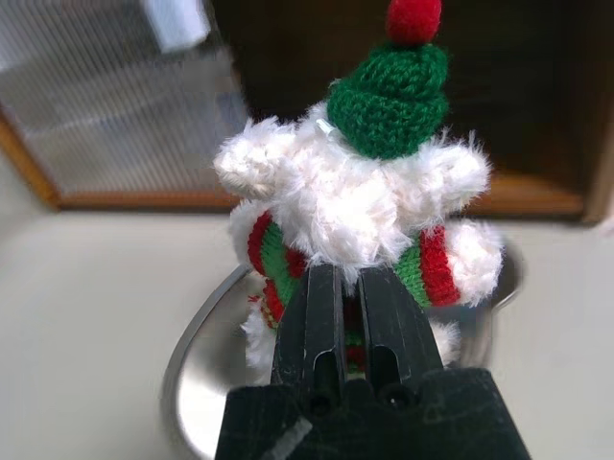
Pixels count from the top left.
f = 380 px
The estimated depth of point (441,118) from the camera is 11 cm.
Seen from the camera, point (362,400) lies at a depth of 6 cm.
The distance from the camera to point (350,125) is 11 cm.
The camera's distance to point (355,213) is greater than its distance to point (459,386) by 4 cm.
